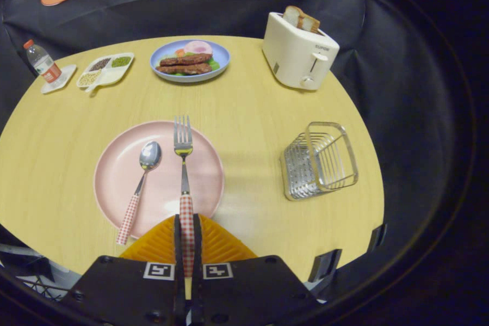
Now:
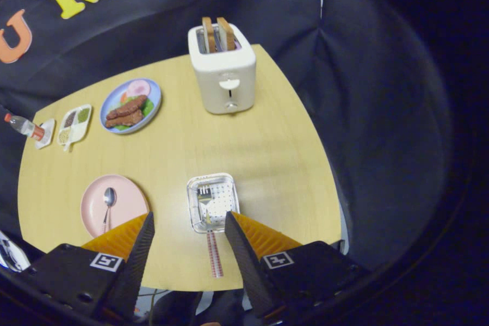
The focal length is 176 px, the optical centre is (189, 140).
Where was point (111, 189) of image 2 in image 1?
[156, 144]
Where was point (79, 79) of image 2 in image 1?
[116, 35]
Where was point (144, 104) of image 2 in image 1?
[209, 61]
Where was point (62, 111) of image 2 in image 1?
[89, 58]
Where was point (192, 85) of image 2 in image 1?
[259, 58]
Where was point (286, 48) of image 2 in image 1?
hidden
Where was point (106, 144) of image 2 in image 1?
[152, 90]
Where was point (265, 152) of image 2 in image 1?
[330, 129]
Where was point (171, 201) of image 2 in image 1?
[245, 166]
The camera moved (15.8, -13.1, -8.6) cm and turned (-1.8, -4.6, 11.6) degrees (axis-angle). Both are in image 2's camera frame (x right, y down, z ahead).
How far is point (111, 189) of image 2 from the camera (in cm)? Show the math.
In image 1: (156, 144)
Lens distortion: too large to triangulate
Estimated depth ≈ 37.9 cm
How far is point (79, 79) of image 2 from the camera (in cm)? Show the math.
In image 1: (116, 35)
Lens distortion: too large to triangulate
Estimated depth ≈ 65.7 cm
